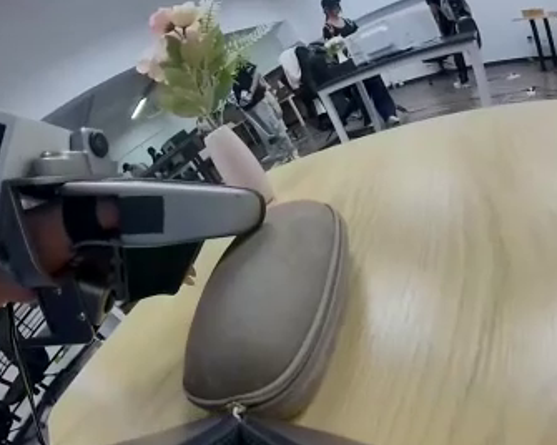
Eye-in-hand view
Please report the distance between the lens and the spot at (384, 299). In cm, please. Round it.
Its depth is about 14 cm.
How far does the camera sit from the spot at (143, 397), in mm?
The spot at (143, 397) sits about 159 mm away.
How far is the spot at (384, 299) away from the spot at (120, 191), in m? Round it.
It comes to 0.16 m.
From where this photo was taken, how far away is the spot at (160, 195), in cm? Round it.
Around 12 cm.
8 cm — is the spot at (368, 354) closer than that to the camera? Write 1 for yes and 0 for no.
0
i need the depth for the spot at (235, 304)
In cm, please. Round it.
Estimated at 12 cm.
